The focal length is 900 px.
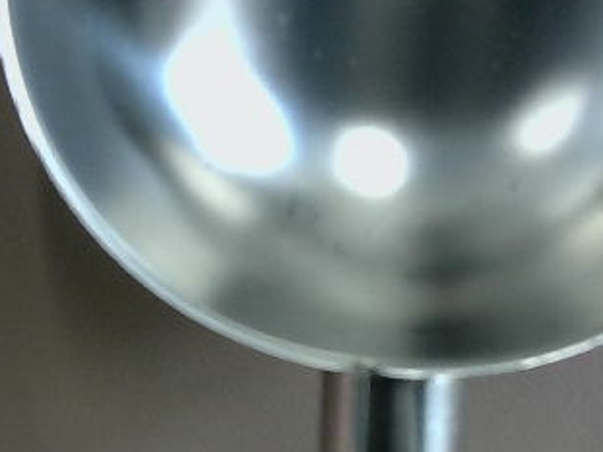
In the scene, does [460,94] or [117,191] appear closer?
[117,191]

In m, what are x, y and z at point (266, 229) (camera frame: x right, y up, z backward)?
(-0.005, -0.001, -0.121)

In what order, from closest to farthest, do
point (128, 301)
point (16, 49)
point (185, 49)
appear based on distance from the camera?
1. point (16, 49)
2. point (185, 49)
3. point (128, 301)

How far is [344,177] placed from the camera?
0.428 ft

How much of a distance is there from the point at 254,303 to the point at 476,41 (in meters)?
0.05

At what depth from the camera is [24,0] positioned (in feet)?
0.34

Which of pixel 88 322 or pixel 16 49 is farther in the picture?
pixel 88 322

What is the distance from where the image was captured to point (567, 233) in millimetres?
121

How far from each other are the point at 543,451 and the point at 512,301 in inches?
2.13

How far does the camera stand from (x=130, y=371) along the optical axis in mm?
154

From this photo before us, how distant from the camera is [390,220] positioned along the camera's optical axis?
12.8 centimetres

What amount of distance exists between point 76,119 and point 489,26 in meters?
0.06

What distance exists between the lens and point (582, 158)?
0.13 meters

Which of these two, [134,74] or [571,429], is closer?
[134,74]

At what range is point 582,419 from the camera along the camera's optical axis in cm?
15.6

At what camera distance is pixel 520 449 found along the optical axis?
156 mm

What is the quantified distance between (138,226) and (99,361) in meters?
0.05

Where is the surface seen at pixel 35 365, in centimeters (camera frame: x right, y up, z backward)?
(-4.6, -2.4, -15.3)

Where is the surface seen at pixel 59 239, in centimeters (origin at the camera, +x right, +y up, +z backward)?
(-4.1, -0.2, -14.9)

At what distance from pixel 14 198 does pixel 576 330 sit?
0.09 meters

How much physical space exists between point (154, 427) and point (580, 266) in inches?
3.12

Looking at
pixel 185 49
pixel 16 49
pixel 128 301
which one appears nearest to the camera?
pixel 16 49

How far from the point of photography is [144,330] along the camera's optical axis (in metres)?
0.15
